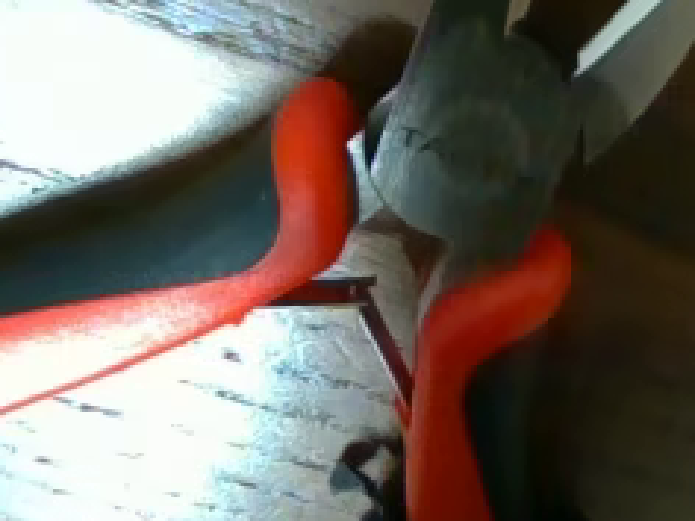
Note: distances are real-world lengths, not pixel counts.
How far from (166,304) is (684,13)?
0.047 metres

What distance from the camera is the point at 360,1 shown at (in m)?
0.072

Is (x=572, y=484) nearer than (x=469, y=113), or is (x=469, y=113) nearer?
(x=469, y=113)

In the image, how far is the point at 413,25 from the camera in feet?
0.237

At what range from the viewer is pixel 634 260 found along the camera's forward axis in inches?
3.11

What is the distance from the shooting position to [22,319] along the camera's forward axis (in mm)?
85

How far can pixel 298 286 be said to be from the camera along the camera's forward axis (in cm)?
8.5

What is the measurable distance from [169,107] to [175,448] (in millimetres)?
35

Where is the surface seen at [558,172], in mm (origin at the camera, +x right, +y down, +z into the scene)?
(16, -7, 73)

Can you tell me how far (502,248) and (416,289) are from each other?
0.45 inches

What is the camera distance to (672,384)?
0.277 ft

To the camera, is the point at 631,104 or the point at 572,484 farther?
the point at 572,484

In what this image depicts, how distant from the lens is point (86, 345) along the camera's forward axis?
8.4 cm

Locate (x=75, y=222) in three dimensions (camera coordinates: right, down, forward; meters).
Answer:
(-0.023, -0.003, 0.086)

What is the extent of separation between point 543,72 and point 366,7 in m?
0.014

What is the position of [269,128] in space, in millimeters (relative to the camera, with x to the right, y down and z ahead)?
(-6, -11, 78)

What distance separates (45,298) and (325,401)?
0.026 metres

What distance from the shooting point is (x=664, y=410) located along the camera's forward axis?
86 millimetres

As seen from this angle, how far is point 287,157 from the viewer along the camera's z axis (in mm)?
75

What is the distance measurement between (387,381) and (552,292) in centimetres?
1.9
